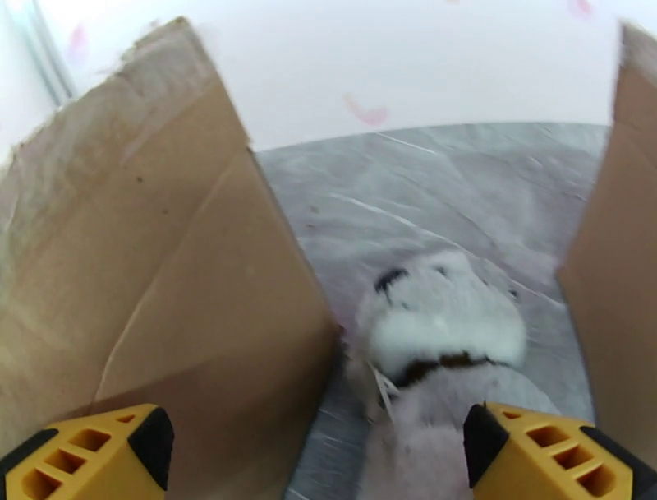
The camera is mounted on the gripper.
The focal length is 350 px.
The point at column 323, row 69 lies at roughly 37.5 cm from the camera.
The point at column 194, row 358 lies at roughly 12.4 cm from the camera.
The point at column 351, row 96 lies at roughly 40.4 cm from the camera.
